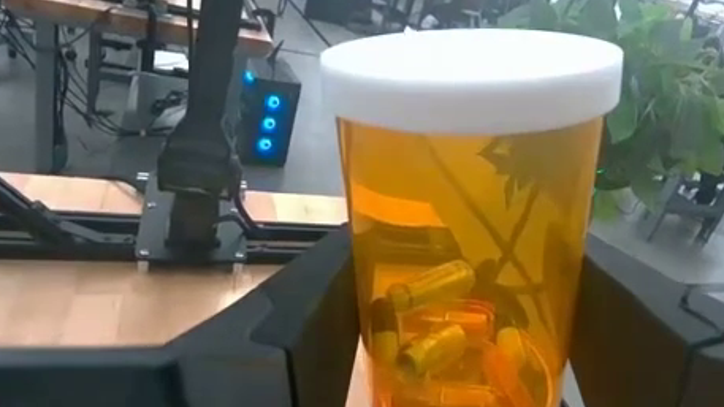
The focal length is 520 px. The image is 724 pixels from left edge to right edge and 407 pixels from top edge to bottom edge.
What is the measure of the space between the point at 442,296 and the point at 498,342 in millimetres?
12

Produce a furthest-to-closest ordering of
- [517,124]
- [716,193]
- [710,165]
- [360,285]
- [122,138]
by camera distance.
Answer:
[716,193]
[122,138]
[710,165]
[360,285]
[517,124]

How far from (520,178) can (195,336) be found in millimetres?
47

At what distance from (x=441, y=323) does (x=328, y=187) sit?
2757 millimetres

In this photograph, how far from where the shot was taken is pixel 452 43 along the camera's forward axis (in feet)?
0.290

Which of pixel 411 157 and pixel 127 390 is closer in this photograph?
pixel 127 390

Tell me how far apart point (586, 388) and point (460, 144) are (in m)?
0.050

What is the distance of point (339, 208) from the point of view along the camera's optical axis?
2.819 ft

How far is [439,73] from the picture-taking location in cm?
6.8

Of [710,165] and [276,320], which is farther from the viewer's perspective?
[710,165]

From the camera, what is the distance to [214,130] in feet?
1.934

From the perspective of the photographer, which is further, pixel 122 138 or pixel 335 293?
pixel 122 138

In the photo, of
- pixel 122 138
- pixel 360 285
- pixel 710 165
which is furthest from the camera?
pixel 122 138

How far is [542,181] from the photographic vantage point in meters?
0.071

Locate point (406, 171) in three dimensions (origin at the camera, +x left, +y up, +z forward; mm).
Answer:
(-7, 5, 73)

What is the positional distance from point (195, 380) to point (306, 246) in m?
0.691

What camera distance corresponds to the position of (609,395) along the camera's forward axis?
3.08 inches

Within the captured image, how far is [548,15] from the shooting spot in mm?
373

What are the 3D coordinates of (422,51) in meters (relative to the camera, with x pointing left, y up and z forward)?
(-0.010, 0.025, 0.082)

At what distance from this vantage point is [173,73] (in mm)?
2863

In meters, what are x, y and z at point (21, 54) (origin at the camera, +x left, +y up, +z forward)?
(2.008, 0.888, 3.124)

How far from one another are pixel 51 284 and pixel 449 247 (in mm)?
611

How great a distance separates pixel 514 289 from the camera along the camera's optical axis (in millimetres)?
78
